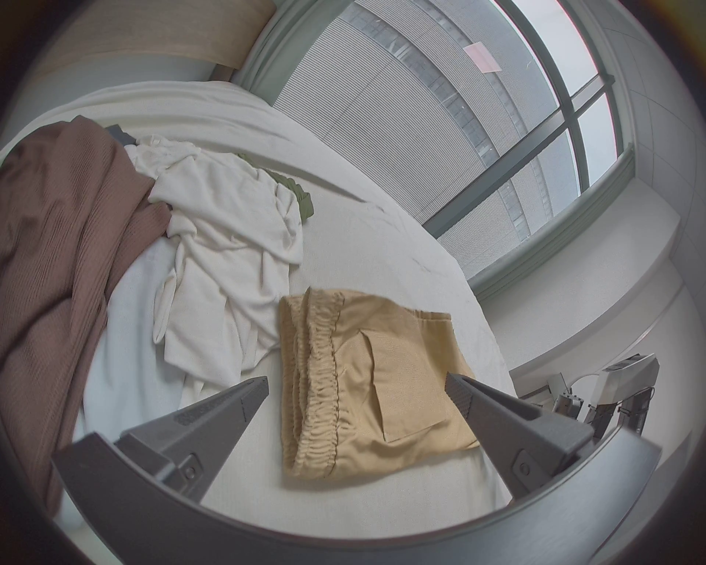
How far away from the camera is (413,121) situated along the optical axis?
0.876 m

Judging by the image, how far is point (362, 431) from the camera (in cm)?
13.3

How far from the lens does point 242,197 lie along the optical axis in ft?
0.546

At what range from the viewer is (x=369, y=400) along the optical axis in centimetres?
15.9

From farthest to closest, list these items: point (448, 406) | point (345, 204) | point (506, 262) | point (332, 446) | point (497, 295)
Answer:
point (497, 295), point (506, 262), point (345, 204), point (448, 406), point (332, 446)

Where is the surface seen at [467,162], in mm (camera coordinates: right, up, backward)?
(795, 829, -1049)

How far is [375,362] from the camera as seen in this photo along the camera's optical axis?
18.8 cm

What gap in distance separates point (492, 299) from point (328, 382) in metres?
2.194

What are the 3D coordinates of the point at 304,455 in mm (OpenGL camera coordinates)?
(-32, -114, -98)

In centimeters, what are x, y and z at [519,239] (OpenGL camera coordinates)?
(157.6, 41.2, -140.8)

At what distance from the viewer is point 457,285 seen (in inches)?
35.57

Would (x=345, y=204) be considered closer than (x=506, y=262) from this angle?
Yes

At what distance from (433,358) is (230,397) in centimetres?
32.3

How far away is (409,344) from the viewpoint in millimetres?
265

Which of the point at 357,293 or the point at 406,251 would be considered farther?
the point at 406,251

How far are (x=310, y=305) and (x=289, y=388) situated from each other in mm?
70

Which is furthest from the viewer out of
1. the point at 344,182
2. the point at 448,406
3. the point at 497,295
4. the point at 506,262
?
the point at 497,295

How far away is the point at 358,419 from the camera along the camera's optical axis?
5.54 inches

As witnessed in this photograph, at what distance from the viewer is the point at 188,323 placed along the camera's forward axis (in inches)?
3.92

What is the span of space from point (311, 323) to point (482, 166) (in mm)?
1585

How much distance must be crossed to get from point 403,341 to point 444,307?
352 mm

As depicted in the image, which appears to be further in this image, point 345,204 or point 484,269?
point 484,269

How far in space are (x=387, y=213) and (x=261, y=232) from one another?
62.8 centimetres
